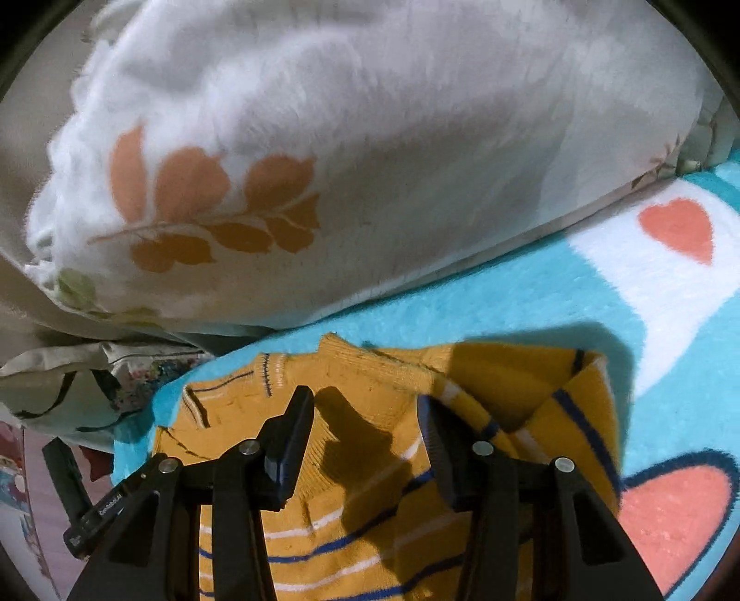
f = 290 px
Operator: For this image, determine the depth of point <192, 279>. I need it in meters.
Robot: roughly 0.103 meters
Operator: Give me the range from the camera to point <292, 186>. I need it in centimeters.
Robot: roughly 6.9 centimeters
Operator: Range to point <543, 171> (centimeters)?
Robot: roughly 7.3 centimeters
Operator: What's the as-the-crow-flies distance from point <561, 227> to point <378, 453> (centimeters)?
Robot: roughly 13.2 centimeters
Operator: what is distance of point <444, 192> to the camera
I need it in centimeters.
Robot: roughly 8.0 centimeters
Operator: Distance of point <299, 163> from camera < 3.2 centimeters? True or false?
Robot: false
